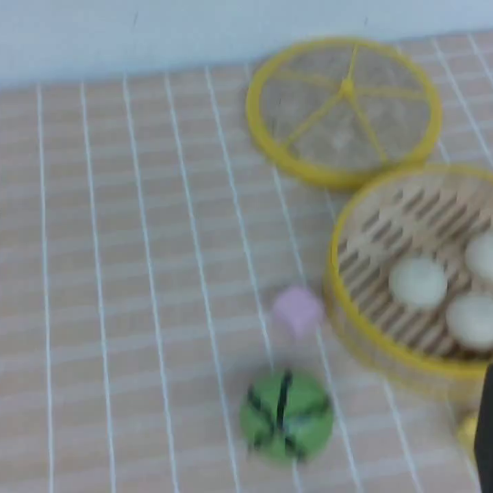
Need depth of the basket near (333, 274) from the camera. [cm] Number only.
52.6
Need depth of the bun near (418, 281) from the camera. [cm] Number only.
53.5
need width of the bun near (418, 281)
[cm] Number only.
5.1
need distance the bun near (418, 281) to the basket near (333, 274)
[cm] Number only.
7.5
